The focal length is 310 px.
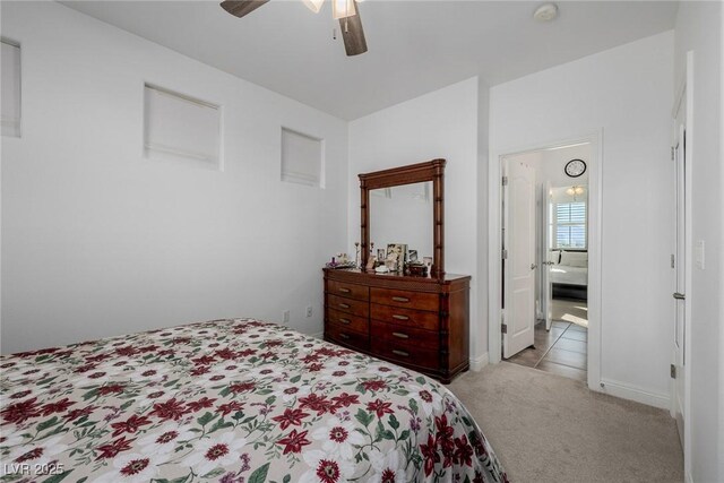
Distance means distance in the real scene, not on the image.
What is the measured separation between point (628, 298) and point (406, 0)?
2637mm

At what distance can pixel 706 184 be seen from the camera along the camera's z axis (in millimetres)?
1151

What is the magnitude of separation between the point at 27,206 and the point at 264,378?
1948 mm

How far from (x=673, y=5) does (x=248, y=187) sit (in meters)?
3.34

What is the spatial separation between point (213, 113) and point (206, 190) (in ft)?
2.37

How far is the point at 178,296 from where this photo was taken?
2506 mm

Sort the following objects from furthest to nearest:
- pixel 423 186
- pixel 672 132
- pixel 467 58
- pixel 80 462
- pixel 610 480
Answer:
pixel 423 186
pixel 467 58
pixel 672 132
pixel 610 480
pixel 80 462

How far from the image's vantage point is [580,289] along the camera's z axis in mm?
5645

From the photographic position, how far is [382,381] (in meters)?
1.13

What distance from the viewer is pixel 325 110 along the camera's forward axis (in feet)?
11.9

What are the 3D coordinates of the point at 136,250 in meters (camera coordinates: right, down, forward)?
(-1.67, 0.07, 2.29)

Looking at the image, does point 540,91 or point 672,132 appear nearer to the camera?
point 672,132

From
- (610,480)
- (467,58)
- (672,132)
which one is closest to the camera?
(610,480)

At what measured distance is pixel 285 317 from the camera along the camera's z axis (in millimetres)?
3281

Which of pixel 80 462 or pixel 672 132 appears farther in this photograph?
pixel 672 132

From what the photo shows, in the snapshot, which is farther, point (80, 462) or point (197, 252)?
point (197, 252)

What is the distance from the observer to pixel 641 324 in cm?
228

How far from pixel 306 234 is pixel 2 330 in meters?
2.30

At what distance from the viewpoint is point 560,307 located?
5.39 meters

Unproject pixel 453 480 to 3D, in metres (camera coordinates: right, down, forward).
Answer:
(0.30, 0.79, 1.03)

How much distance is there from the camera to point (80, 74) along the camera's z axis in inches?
81.2

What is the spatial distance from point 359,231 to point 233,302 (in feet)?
5.43

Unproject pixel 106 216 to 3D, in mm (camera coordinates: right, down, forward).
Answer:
(-1780, -174, 2156)
